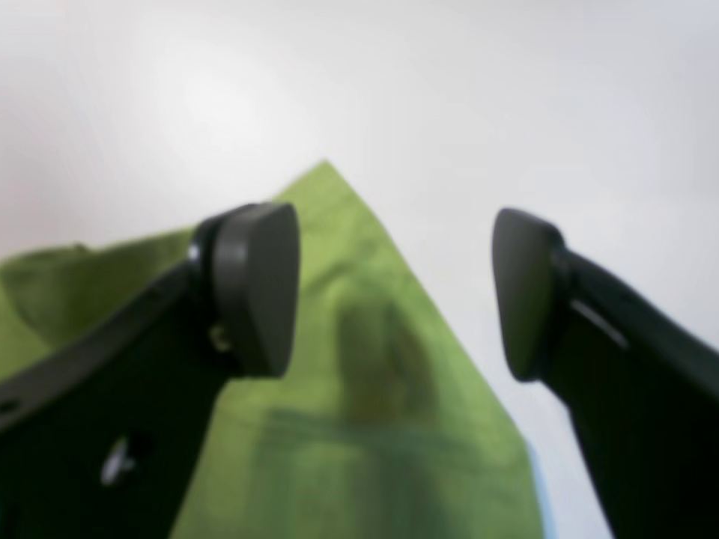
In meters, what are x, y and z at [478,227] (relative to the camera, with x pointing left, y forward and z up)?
(-0.050, 0.167, 0.017)

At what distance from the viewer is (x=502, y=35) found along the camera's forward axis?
0.17m

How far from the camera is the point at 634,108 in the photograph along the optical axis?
0.532 ft

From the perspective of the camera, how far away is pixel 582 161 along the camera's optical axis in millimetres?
164

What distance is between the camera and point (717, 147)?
0.15m

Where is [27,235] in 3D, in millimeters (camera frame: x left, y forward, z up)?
(143, 188, 15)

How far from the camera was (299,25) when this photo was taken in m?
0.19

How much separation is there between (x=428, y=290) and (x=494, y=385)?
1.84 inches

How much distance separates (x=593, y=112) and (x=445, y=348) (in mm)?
117

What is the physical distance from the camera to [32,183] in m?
0.19

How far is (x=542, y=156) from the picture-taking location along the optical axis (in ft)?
0.55

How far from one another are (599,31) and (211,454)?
0.24m

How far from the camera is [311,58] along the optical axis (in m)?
0.18

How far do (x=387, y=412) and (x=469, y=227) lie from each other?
8.3cm

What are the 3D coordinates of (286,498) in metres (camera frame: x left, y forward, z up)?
(0.029, 0.167, -0.092)

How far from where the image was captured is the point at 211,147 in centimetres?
18.5

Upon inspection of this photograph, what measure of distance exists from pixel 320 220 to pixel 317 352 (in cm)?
5.5

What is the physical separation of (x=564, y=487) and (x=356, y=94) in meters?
0.18
